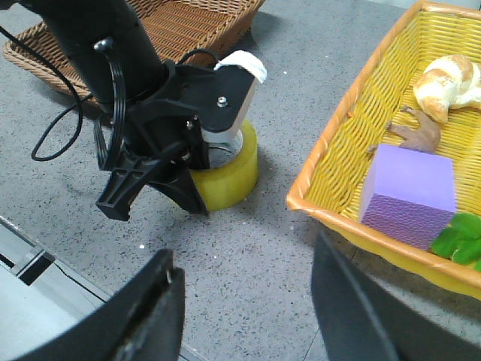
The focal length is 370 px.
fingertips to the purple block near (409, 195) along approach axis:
6.5 in
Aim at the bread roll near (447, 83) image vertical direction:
Up
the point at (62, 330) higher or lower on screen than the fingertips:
Lower
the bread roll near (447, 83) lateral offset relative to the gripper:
8.9 in to the right
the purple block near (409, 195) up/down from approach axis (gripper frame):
1.9 in down
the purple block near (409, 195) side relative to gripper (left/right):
Right
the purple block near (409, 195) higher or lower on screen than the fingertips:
Higher
